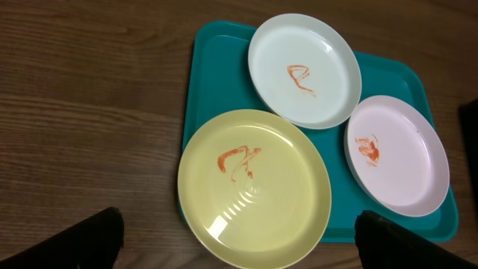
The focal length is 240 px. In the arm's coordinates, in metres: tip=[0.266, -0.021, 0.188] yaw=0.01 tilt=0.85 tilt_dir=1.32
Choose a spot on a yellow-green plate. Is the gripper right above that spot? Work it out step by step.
Yellow-green plate: at (255, 184)
Spot straight below the gripper: (193, 223)
Offset right in the image ≈ 0.072 m
Offset up in the image ≈ 0.046 m
Image right, in the arm's axes = (cos(yaw), sin(yaw)) = (cos(0.01), sin(0.01)) = (1.000, 0.010)
Image up, in the arm's axes = (-sin(yaw), cos(yaw)) = (-0.010, 1.000)
Move = offset right × image right + offset up × image up = 0.072 × (1.000, 0.010) + 0.046 × (-0.010, 1.000) = (0.072, 0.047) m
New position = tip + move = (0.266, -0.021) + (0.072, 0.047) = (0.338, 0.026) m
Length of the move = √(0.072² + 0.047²) = 0.086 m
Lined up (within 0.02 m)? 0.086 ≥ 0.02, so no
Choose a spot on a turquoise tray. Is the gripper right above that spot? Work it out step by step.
Turquoise tray: at (221, 93)
Spot straight below the gripper: (193, 223)
Offset right in the image ≈ 0.030 m
Offset up in the image ≈ 0.169 m
Image right, in the arm's axes = (cos(yaw), sin(yaw)) = (cos(0.01), sin(0.01)) = (1.000, 0.010)
Image up, in the arm's axes = (-sin(yaw), cos(yaw)) = (-0.010, 1.000)
Move = offset right × image right + offset up × image up = 0.030 × (1.000, 0.010) + 0.169 × (-0.010, 1.000) = (0.028, 0.169) m
New position = tip + move = (0.266, -0.021) + (0.028, 0.169) = (0.294, 0.148) m
Length of the move = √(0.028² + 0.169²) = 0.171 m
Lined up (within 0.02 m)? 0.171 ≥ 0.02, so no
